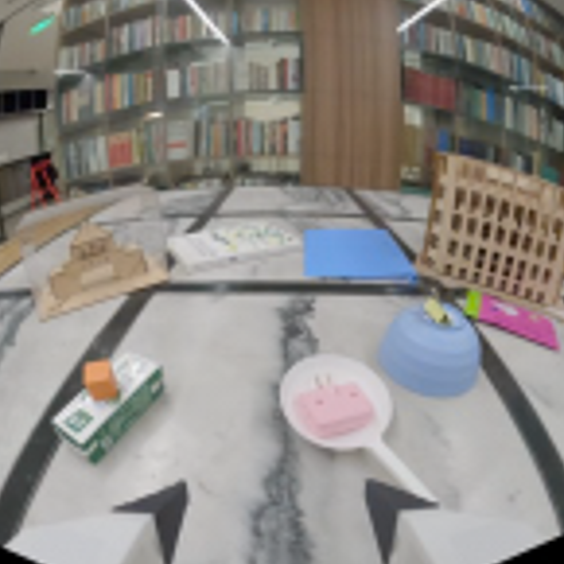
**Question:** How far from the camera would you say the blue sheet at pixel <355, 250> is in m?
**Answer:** 0.764 metres

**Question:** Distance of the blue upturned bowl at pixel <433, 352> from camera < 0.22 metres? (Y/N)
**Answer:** N

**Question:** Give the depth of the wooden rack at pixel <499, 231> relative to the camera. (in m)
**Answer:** 0.598 metres

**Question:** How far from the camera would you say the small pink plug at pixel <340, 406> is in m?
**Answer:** 0.309 metres

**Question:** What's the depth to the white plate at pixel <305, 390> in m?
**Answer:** 0.337 metres

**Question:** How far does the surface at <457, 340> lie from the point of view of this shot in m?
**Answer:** 0.361 metres

